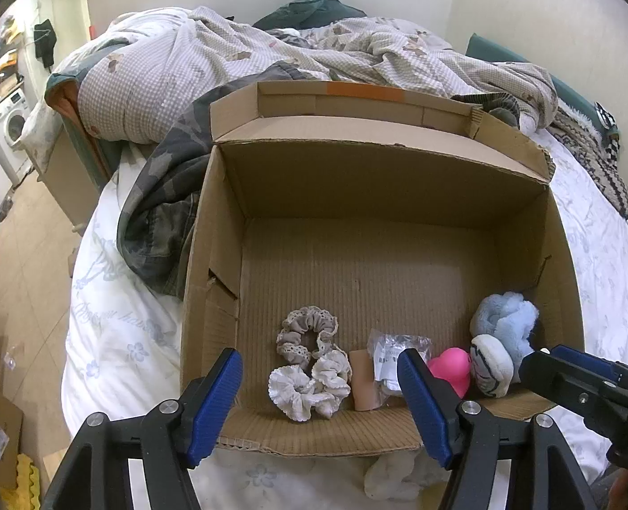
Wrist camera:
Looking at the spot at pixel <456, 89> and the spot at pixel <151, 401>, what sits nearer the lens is the spot at pixel <151, 401>.
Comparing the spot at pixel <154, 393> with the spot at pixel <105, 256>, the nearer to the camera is the spot at pixel <154, 393>.
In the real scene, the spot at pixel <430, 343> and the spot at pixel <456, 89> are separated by 42 cm, point to point.
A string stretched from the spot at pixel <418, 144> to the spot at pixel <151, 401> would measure 30 cm.
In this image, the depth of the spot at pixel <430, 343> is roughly 22 cm.
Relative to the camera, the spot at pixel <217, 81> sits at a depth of 36 cm.
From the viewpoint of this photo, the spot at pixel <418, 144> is 18 cm away.
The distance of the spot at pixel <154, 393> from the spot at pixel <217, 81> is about 43 cm.
